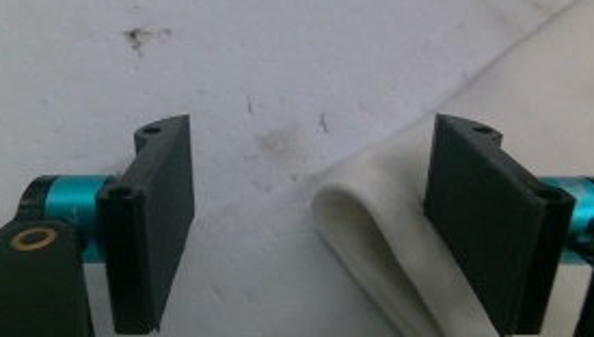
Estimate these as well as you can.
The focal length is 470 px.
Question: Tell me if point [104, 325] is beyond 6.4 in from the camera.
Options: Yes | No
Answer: No

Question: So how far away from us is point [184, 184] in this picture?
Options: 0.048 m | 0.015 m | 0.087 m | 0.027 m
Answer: 0.087 m

